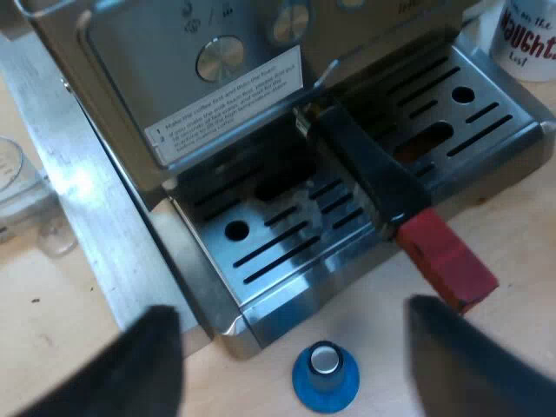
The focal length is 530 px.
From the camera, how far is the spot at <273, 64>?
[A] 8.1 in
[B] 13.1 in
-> A
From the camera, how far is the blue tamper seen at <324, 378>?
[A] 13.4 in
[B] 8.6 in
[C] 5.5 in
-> A
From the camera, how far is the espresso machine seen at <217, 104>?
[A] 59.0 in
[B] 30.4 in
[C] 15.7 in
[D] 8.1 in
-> D
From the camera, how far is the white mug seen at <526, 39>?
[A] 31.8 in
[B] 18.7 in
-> B
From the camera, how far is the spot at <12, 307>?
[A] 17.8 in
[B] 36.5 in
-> A
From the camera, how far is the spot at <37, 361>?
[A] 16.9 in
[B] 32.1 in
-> A
